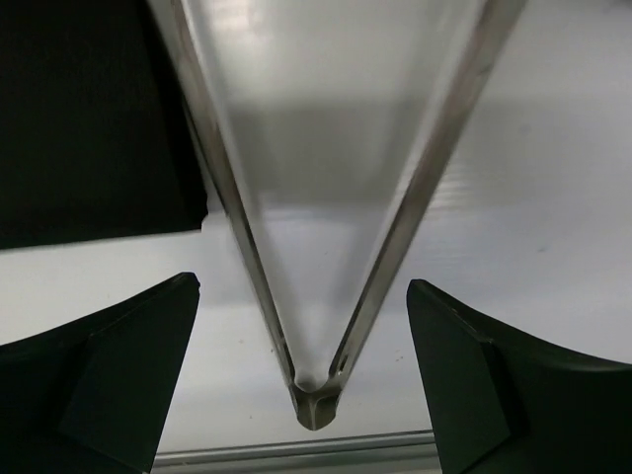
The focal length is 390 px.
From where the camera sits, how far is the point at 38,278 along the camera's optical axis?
0.594ft

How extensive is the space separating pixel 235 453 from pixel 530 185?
241mm

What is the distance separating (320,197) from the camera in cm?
16.6

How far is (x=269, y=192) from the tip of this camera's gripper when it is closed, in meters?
0.042

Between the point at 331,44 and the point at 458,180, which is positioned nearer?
the point at 331,44

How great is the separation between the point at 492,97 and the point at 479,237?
6.3 centimetres

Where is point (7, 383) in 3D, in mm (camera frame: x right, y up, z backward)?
(-48, -22, -60)

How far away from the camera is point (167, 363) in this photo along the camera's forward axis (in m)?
0.122

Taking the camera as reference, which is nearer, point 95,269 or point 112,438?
point 112,438

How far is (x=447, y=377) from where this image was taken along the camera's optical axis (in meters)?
0.104

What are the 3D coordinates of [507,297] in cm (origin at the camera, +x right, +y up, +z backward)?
(9.8, -2.9, -19.9)

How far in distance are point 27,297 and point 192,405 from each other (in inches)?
4.23

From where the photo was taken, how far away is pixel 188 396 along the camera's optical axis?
22.8 centimetres

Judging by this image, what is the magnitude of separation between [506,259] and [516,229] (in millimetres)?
16

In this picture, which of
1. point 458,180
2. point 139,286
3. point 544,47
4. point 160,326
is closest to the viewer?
point 160,326

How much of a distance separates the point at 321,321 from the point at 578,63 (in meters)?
0.155

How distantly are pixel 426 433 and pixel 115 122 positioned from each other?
25.3 centimetres

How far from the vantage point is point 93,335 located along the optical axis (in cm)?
8.6

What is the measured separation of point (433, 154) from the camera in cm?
15.8

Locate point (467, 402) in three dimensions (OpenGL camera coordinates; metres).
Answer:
(0.036, -0.038, -0.091)

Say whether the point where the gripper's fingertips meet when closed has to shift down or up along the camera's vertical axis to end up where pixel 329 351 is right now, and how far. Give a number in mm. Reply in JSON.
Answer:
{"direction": "down", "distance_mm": 44}

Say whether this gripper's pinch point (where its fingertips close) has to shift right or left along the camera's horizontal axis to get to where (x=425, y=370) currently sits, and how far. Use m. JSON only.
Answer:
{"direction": "right", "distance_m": 0.041}

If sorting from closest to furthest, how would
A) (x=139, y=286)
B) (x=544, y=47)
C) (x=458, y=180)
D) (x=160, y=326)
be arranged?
1. (x=160, y=326)
2. (x=544, y=47)
3. (x=458, y=180)
4. (x=139, y=286)

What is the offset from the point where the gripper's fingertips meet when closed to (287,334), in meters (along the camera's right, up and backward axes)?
(-0.009, -0.033, -0.056)

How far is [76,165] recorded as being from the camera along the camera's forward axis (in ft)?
0.464

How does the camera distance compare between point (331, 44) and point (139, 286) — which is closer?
point (331, 44)

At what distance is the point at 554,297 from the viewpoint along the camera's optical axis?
0.200m
